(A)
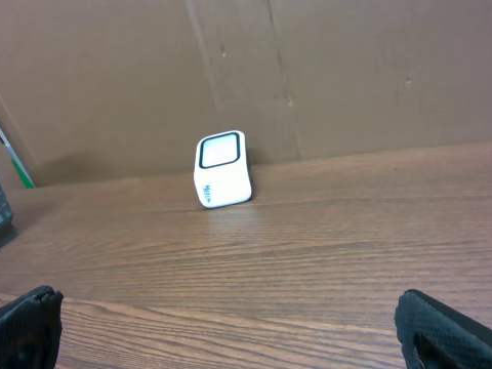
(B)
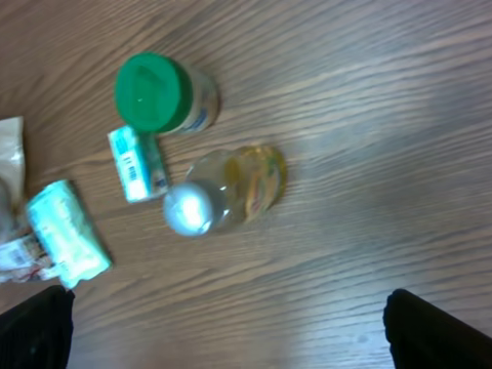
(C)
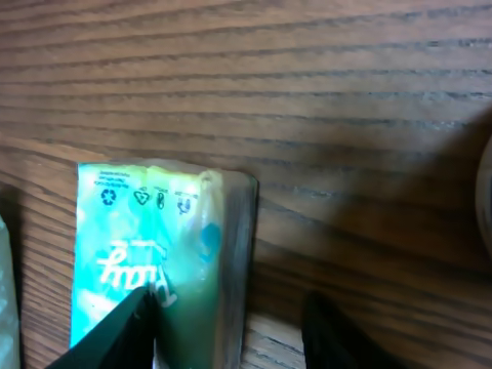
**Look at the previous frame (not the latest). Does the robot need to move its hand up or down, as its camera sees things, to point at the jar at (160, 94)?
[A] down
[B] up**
[B]

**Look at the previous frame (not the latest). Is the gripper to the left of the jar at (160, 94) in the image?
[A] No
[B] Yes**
[A]

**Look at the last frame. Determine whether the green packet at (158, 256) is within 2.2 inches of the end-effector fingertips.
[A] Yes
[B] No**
[A]

